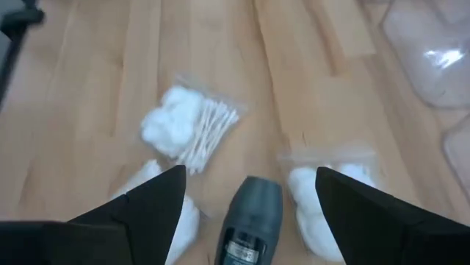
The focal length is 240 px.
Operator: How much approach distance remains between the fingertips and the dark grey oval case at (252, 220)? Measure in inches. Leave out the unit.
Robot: 2
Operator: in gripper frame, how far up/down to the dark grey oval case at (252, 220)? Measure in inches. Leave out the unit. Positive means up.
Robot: -3
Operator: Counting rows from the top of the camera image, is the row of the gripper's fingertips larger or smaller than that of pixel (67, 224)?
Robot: smaller
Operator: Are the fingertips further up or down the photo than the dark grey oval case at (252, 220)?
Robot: up
